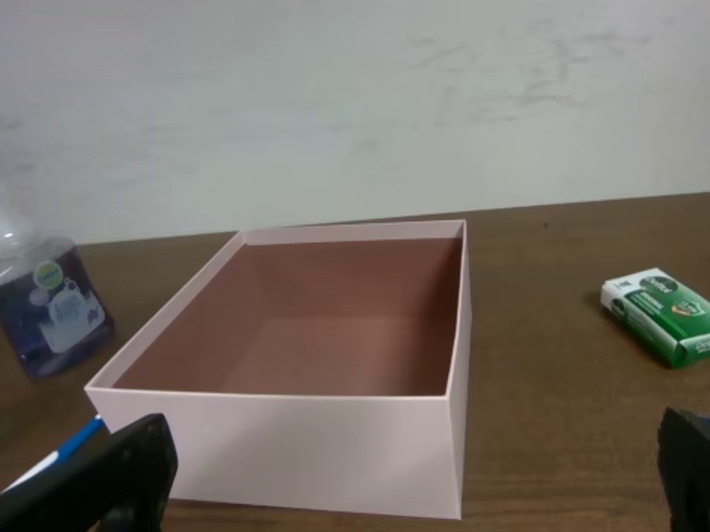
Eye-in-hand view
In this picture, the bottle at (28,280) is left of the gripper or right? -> left
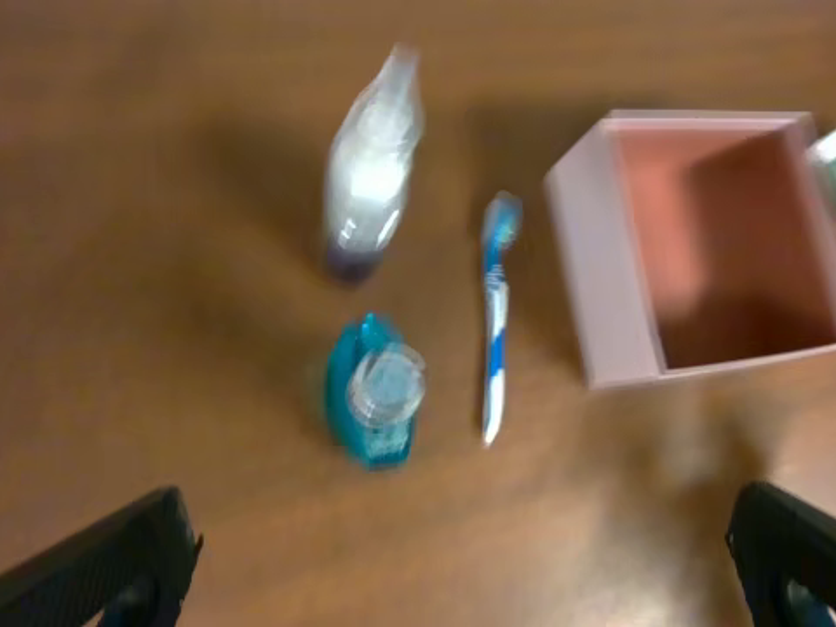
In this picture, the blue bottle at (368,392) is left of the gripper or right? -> left
